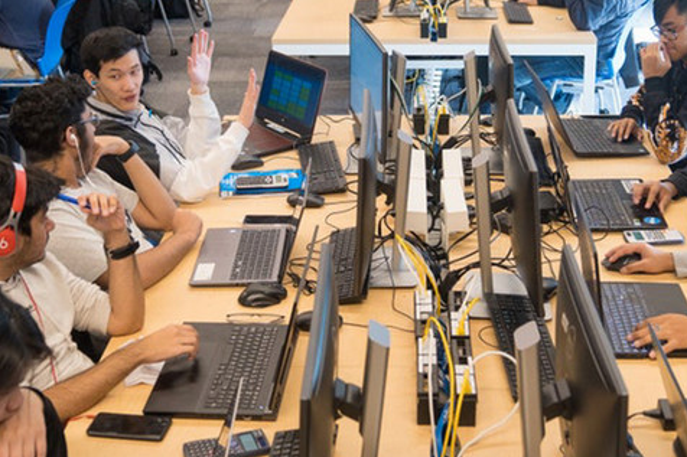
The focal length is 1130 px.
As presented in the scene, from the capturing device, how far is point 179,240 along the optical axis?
330 centimetres

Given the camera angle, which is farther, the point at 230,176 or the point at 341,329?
the point at 230,176

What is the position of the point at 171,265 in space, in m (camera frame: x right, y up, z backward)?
(-0.47, -0.10, -3.22)

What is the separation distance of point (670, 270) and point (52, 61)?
13.4 ft

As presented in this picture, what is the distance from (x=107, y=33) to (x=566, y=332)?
2.14 meters

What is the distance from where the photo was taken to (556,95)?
591 cm

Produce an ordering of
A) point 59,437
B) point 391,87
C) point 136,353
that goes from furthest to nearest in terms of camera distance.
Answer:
point 391,87, point 136,353, point 59,437

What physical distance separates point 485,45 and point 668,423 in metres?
3.33

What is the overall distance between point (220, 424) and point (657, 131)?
2.33m

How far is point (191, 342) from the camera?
2639 mm

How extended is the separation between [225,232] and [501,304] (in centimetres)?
98

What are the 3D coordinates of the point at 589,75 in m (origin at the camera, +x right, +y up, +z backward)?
(1.22, 0.76, -5.51)

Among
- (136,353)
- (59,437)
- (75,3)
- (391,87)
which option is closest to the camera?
(59,437)

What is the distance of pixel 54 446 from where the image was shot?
2180mm

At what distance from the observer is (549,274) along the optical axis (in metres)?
3.16

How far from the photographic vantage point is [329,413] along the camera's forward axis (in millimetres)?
1936

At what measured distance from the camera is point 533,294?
2.71 meters

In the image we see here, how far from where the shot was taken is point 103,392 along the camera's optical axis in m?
2.54

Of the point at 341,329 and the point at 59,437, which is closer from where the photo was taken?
the point at 59,437

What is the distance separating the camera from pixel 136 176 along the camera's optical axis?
132 inches

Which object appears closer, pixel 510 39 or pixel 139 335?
pixel 139 335

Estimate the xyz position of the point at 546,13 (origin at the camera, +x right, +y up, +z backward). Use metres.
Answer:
(1.08, 1.14, -5.93)

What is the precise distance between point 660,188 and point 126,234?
67.1 inches
